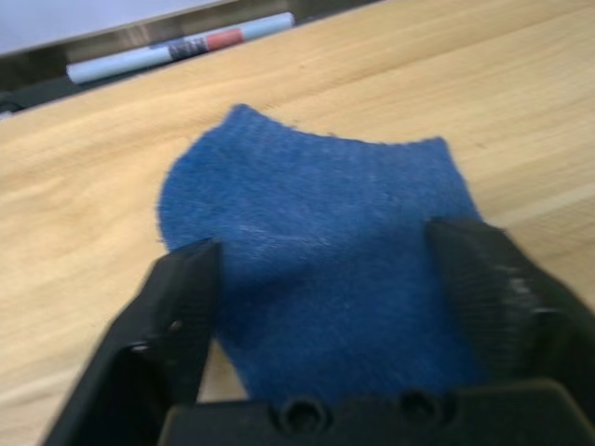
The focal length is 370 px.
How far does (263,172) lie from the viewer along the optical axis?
11.9 centimetres

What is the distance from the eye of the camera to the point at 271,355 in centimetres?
9.3

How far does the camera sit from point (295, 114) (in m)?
0.130

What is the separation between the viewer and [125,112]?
0.136 meters

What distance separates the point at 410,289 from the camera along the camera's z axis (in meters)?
0.101

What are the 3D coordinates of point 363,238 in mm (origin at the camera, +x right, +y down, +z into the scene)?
(19, 4, 106)

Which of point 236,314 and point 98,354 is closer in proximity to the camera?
point 98,354

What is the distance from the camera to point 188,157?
0.128 meters

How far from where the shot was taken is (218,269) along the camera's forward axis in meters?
0.100

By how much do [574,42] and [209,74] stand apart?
137 millimetres

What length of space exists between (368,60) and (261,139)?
53 millimetres

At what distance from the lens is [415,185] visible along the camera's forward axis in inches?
4.47

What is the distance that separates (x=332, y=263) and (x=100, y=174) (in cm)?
8.7

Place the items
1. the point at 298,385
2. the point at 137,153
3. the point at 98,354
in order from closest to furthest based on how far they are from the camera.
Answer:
1. the point at 98,354
2. the point at 298,385
3. the point at 137,153

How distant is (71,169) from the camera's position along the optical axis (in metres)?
0.130

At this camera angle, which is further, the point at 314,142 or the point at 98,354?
the point at 314,142

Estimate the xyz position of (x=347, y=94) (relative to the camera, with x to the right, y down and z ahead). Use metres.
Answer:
(0.018, -0.047, 0.133)

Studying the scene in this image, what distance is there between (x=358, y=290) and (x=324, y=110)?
66mm

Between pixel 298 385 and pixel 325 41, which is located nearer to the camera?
pixel 298 385

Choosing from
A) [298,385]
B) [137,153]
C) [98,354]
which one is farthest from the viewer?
[137,153]

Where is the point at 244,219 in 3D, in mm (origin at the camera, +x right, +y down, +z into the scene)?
(-16, -1, 112)

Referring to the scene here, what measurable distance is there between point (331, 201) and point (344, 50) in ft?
0.224

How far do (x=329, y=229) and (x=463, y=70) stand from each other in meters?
0.084
